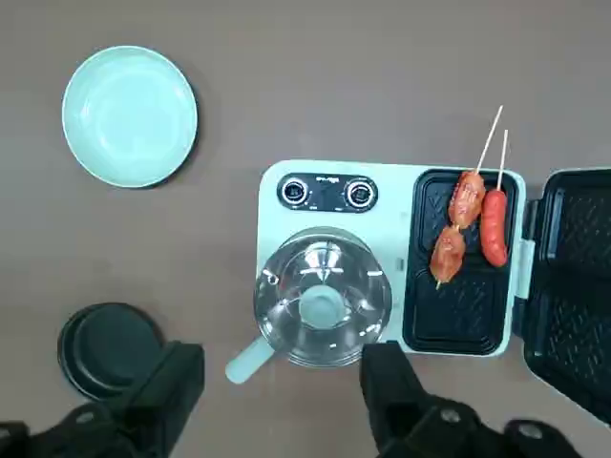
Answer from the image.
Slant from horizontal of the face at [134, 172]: 20 deg
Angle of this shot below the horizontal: 84 deg
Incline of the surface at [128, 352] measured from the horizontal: 4 deg
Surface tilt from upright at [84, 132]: 63 deg
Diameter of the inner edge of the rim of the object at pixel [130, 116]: 18 centimetres
